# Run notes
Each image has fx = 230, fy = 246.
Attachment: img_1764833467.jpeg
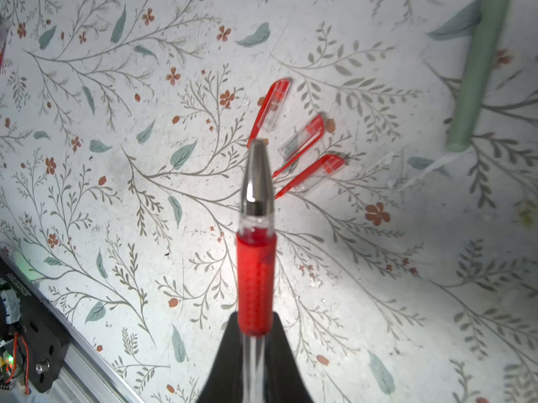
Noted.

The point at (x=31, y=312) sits 0.236 m from the camera.
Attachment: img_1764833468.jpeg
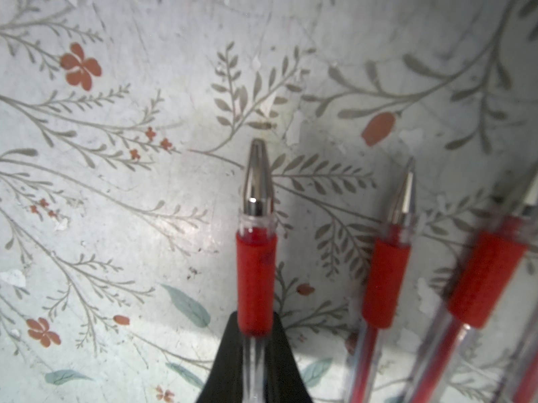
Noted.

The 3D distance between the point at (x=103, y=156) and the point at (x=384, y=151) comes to 0.101 m.
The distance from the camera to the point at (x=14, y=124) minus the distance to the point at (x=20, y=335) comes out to -0.031 m.
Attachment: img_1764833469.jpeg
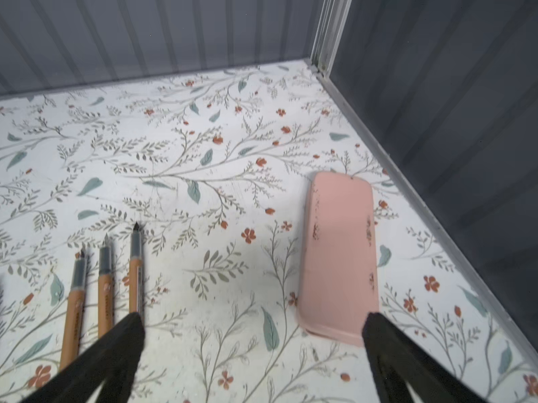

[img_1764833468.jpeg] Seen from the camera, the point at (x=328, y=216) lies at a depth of 0.083 m.
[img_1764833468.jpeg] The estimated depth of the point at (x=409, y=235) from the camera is 0.080 m.
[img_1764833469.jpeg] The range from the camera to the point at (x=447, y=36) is 0.276 m.
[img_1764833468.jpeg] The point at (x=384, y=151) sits 0.075 m from the camera.
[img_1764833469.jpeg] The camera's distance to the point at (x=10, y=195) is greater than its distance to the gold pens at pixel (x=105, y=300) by 0.054 m.
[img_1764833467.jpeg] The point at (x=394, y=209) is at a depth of 0.147 m.
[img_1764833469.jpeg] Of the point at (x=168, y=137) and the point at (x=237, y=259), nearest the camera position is the point at (x=237, y=259).
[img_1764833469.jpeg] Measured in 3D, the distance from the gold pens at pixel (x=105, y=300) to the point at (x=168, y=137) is 0.215 m.
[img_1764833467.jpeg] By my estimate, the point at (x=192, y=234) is 0.187 m from the camera.
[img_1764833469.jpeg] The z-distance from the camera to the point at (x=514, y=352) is 0.224 m.
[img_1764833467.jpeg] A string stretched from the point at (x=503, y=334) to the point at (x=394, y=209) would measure 0.082 m.
